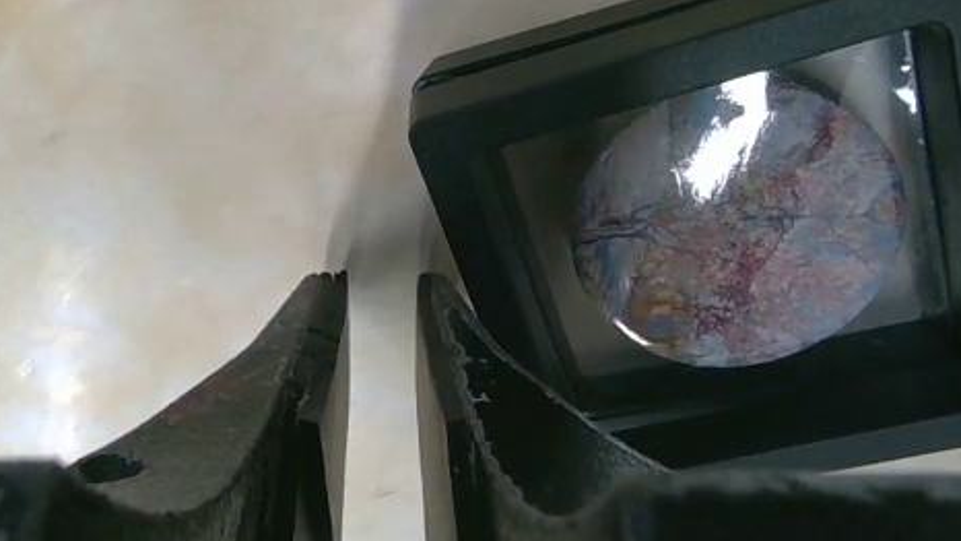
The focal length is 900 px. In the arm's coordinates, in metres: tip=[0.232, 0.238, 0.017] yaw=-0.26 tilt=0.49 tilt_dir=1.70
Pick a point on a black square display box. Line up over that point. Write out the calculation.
Black square display box: at (764, 27)
Going straight down, the gripper lands at: (382, 277)
Error right in the image ≈ 0.050 m
Error up in the image ≈ 0.053 m
Image right, in the arm's axes = (cos(yaw), sin(yaw)) = (cos(-0.26), sin(-0.26)) = (0.966, -0.257)
Image up, in the arm's axes = (-sin(yaw), cos(yaw)) = (0.257, 0.966)
Move = error right * image right + error up * image up = 0.050 * (0.966, -0.257) + 0.053 * (0.257, 0.966) = (0.062, 0.038) m
Target = tip + move = (0.232, 0.238) + (0.062, 0.038) = (0.294, 0.276) m
Length of the move = sqrt(0.062^2 + 0.038^2) = 0.073 m
Lined up to begin with (within 0.02 m)? 0.073 >= 0.02, so no
